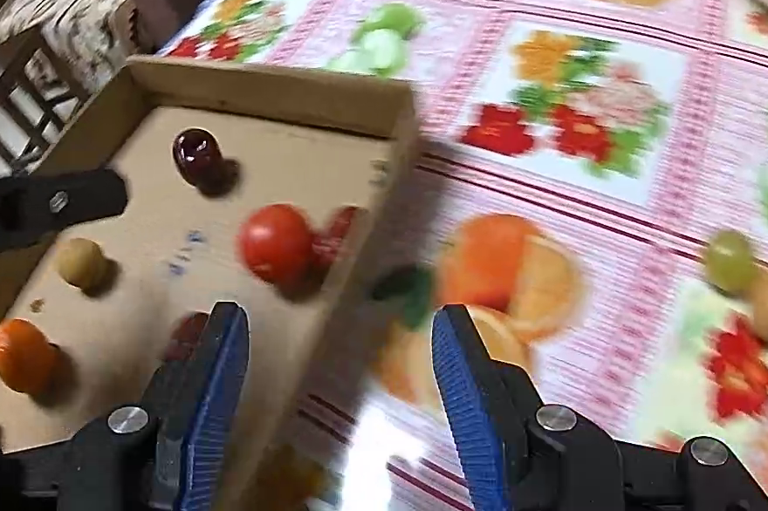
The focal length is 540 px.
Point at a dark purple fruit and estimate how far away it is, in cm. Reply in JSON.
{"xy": [195, 155], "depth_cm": 26.9}
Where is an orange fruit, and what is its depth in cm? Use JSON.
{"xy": [23, 353], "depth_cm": 20.8}
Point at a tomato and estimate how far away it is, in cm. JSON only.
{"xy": [276, 244], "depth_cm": 20.9}
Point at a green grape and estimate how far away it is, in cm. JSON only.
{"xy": [730, 260], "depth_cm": 15.5}
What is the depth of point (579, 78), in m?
0.247
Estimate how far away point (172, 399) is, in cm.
8.6
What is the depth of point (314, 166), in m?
0.265
